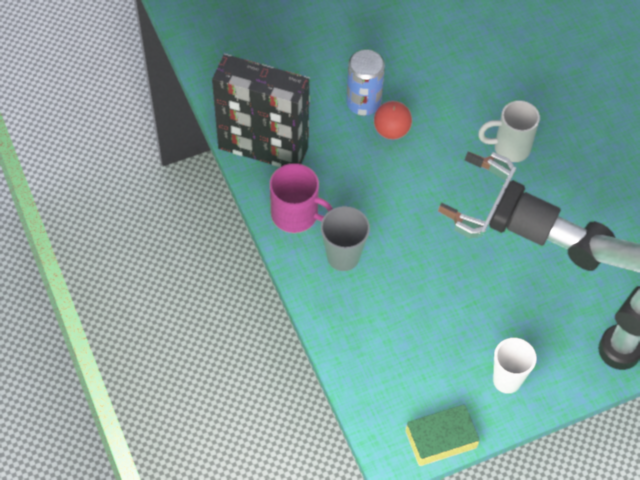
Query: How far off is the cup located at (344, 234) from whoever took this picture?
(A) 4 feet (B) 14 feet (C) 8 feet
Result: C
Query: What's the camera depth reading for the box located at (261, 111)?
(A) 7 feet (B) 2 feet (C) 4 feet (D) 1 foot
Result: A
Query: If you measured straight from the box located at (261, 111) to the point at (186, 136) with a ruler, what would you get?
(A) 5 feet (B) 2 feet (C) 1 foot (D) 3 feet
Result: D
